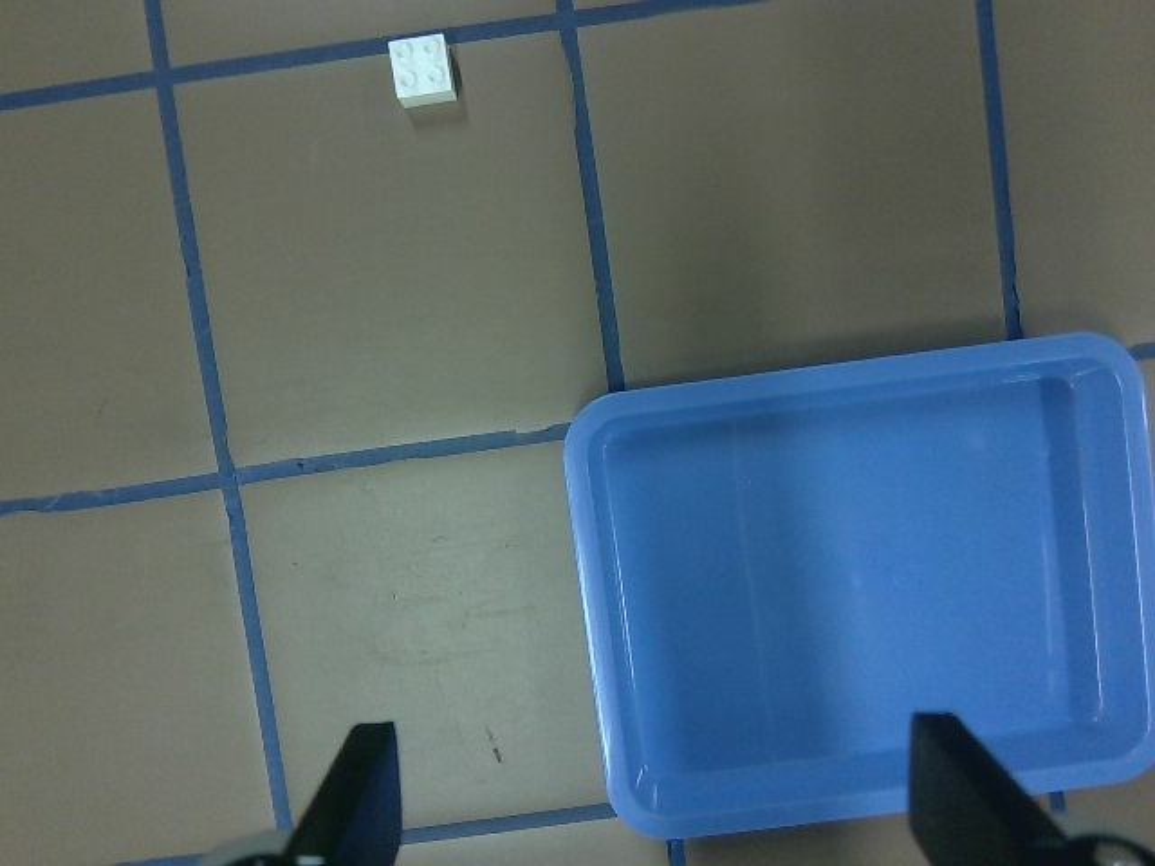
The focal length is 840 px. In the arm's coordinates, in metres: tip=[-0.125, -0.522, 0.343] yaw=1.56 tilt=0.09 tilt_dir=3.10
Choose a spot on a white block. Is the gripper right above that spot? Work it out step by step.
White block: at (423, 73)
Spot straight below the gripper: (607, 517)
Offset right in the picture ~ -0.098 m
Offset up in the picture ~ 0.258 m
Picture right, in the arm's axes = (cos(yaw), sin(yaw)) = (cos(1.56), sin(1.56)) = (0.011, 1.000)
Picture up, in the arm's axes = (-sin(yaw), cos(yaw)) = (-1.000, 0.011)
Move = offset right * picture right + offset up * picture up = -0.098 * (0.011, 1.000) + 0.258 * (-1.000, 0.011) = (-0.259, -0.095) m
New position = tip + move = (-0.125, -0.522) + (-0.259, -0.095) = (-0.384, -0.617) m
Length of the move = sqrt((-0.259)**2 + (-0.095)**2) = 0.276 m
Lined up (within 0.02 m)? 0.276 >= 0.02, so no
